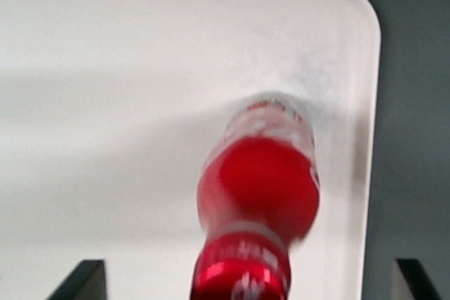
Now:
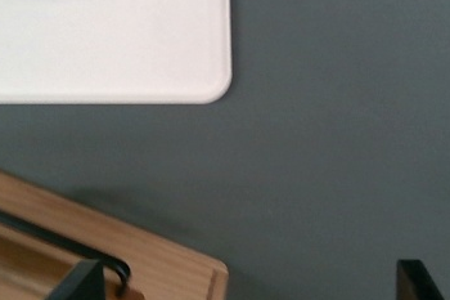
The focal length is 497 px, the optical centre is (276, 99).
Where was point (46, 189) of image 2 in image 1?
out of view
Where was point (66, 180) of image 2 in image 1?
out of view
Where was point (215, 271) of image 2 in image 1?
out of view
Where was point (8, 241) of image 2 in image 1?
out of view
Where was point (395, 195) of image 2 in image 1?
out of view
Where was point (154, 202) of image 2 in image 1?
out of view
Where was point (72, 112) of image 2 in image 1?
out of view
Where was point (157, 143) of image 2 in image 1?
out of view
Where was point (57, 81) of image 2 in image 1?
out of view
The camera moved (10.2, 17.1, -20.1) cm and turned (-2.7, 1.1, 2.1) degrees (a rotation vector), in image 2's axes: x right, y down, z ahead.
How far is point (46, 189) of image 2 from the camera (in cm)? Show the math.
Same point in image 1: out of view, so can't triangulate
Estimated depth ≈ 57.4 cm
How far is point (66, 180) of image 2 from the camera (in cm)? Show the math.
Same point in image 1: out of view, so can't triangulate
Estimated depth ≈ 57.3 cm
